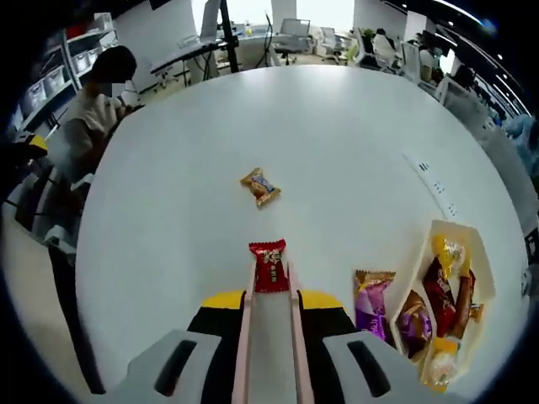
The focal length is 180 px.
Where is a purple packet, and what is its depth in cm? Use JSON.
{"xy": [371, 303], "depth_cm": 11.2}
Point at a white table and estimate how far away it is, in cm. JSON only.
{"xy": [253, 109], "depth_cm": 27.7}
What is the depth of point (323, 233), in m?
0.16
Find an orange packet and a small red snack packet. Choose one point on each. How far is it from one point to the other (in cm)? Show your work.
Orange packet: pixel (259, 186), depth ≈ 18.3 cm
Small red snack packet: pixel (269, 263), depth ≈ 14.3 cm
Difference in the image plane ≈ 7.0 cm
Depth difference = 18.3 - 14.3 = 4.0 cm
Total distance = √(difference in the image plane² + depth difference²) = √(7.0² + 4.0²) = 8.1 cm
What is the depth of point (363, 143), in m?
0.23
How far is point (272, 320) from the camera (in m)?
0.13
